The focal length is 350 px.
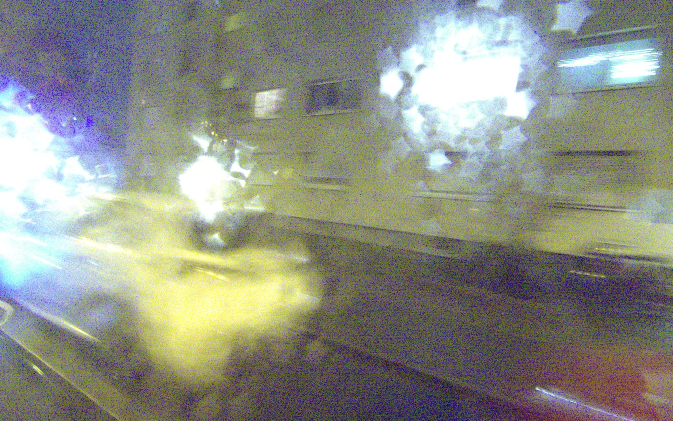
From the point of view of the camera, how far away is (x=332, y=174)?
13.2m

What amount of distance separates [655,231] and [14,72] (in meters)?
13.0

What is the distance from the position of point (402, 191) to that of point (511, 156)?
11.8 ft

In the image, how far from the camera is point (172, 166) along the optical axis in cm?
1946

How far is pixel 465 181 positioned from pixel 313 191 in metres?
5.66

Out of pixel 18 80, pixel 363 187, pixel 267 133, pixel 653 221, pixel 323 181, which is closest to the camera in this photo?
pixel 18 80

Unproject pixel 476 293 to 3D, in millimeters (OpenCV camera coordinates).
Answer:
(2657, 1345, 6611)

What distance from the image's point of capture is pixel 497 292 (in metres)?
6.58

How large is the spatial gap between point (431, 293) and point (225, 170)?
330 inches

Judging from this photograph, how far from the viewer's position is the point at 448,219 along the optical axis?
10.4 metres

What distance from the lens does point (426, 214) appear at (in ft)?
35.6

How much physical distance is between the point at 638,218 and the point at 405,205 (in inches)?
228

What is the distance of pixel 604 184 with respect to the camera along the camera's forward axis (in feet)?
27.8

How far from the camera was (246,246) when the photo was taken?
3.12m

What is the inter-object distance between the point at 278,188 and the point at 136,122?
1352 cm

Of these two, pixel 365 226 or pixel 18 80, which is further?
pixel 365 226

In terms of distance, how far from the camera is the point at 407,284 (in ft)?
22.9

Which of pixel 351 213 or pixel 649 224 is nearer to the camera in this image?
pixel 649 224

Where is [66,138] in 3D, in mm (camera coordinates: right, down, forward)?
(-4904, -1422, 6250)

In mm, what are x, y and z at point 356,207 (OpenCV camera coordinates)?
(665, -410, 12313)

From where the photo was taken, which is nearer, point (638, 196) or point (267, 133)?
point (638, 196)

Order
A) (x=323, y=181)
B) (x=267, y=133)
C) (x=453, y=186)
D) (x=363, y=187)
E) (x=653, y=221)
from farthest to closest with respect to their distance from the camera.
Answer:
(x=267, y=133) → (x=323, y=181) → (x=363, y=187) → (x=453, y=186) → (x=653, y=221)

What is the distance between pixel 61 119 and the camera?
20.4 feet
